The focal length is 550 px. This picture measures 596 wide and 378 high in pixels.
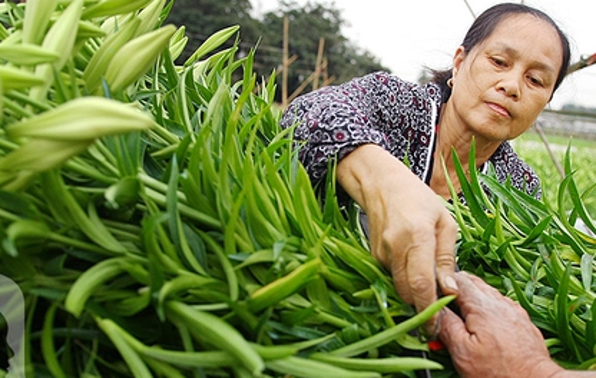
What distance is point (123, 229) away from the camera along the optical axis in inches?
18.9

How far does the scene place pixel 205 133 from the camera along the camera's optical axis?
0.50m

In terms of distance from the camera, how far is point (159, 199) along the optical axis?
48 cm

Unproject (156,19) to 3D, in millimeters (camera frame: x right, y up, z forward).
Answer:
(-157, 189, 616)

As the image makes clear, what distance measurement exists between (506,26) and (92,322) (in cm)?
102

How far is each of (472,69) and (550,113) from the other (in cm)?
666

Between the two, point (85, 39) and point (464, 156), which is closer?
point (85, 39)

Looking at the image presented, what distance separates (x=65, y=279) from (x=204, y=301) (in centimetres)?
11

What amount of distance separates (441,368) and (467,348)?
47 millimetres

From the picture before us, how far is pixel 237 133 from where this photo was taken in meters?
0.62

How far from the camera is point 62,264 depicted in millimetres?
442

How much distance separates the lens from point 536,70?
44.3 inches

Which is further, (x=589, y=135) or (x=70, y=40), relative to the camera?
(x=589, y=135)

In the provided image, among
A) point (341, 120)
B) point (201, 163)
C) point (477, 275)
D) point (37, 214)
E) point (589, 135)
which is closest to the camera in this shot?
point (37, 214)

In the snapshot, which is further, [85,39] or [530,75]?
[530,75]

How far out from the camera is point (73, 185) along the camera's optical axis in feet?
1.59

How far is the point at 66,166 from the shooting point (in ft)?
1.56

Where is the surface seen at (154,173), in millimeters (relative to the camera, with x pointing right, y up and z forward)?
(-141, 15, 546)

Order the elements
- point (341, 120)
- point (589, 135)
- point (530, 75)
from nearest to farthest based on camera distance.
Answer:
point (341, 120)
point (530, 75)
point (589, 135)

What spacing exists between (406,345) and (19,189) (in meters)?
0.36

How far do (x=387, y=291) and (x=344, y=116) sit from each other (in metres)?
0.33

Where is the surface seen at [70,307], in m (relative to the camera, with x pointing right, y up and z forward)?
(-0.16, -0.08, 0.39)

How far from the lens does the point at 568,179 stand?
796 mm
